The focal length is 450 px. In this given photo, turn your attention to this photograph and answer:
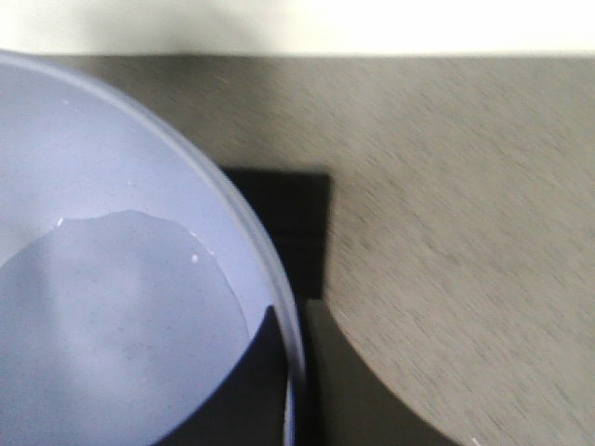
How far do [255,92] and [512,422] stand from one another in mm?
309

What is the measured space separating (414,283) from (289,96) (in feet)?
0.611

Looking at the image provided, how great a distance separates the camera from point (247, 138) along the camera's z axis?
1.253 feet

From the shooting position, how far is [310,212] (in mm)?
349

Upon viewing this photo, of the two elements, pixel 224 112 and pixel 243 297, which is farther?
pixel 224 112

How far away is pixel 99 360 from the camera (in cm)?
15.1

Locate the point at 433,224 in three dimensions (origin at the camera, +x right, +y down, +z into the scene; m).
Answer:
(0.098, 0.008, 0.338)

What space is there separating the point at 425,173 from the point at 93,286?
0.866 feet

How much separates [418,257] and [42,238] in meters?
0.250

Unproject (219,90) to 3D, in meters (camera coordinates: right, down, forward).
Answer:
(-0.071, -0.108, 0.399)

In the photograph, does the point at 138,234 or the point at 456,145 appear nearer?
the point at 138,234

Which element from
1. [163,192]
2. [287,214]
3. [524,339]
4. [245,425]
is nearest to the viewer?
[245,425]

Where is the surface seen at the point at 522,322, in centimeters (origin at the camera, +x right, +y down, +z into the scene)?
(14.7, 7.3, 30.5)

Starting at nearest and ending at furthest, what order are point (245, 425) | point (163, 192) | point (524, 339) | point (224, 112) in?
point (245, 425) < point (163, 192) < point (524, 339) < point (224, 112)

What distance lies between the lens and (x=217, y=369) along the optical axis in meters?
0.147

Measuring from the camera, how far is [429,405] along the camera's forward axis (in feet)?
0.967

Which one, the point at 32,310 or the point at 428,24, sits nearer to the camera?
the point at 32,310

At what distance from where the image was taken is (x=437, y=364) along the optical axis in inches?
11.96

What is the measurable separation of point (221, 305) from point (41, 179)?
6.8 centimetres

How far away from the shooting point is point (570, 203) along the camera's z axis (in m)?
0.330

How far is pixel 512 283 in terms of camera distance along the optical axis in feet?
1.037

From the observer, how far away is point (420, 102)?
36.9 cm

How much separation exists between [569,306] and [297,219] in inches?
7.68
